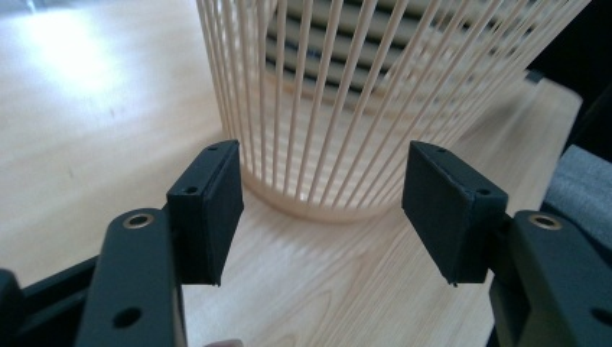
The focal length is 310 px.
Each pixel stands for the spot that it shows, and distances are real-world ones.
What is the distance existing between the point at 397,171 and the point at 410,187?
0.112 metres

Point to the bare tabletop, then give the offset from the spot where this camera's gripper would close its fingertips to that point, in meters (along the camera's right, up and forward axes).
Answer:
(87, 94), offset (-0.227, 0.075, 0.207)

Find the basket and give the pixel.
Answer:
(347, 109)

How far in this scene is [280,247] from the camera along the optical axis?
9.38 inches

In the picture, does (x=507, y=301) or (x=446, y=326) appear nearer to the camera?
(x=507, y=301)

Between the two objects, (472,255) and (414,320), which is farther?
(414,320)

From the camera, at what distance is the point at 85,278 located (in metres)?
0.069

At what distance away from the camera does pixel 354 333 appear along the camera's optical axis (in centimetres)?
20.6

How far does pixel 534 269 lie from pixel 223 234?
0.246 ft

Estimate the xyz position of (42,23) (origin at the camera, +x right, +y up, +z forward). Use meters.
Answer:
(-0.328, 0.186, 0.388)

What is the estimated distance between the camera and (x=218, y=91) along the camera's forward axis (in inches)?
8.98

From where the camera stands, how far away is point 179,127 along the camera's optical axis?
305 mm

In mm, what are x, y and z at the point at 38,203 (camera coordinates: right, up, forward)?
(-198, -22, 230)

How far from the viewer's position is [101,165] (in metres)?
0.261

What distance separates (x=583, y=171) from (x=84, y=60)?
75.01 inches

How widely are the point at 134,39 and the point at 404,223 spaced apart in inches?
15.41

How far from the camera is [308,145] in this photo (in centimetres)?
20.0

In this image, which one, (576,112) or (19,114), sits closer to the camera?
(19,114)

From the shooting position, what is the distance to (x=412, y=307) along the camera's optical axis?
22.4 cm
